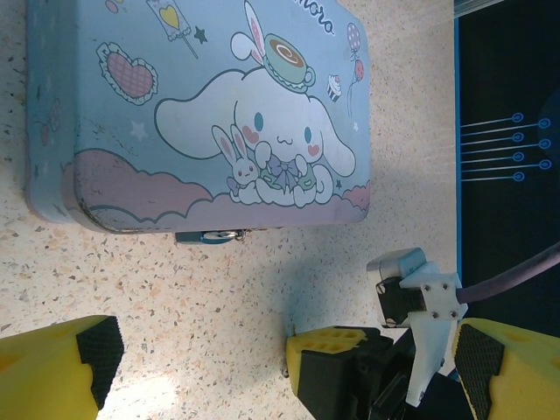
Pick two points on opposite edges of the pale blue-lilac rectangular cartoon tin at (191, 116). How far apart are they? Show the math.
Physical size ≈ 18.2 cm
Opposite edges: (26, 116), (368, 116)
Size in the image = 368 - 26 = 342 px
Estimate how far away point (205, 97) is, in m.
0.13
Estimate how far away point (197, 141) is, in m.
0.13
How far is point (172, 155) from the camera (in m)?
0.12
